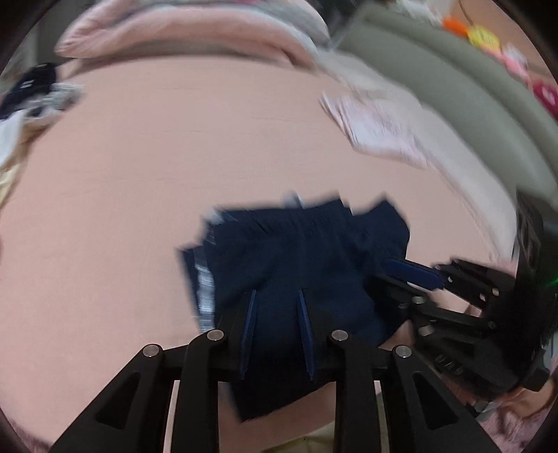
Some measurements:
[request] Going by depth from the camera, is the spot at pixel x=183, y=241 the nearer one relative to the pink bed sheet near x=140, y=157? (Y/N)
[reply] Y
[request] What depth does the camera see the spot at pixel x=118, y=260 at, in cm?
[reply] 12.7 cm from the camera.
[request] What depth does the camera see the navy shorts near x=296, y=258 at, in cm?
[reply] Roughly 14.5 cm from the viewpoint.
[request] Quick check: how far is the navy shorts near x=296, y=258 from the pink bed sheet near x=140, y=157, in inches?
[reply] roughly 7.4 in
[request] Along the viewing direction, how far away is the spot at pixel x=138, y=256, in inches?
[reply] I'd estimate 5.3 in.
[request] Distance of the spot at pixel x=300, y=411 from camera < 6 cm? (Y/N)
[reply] N
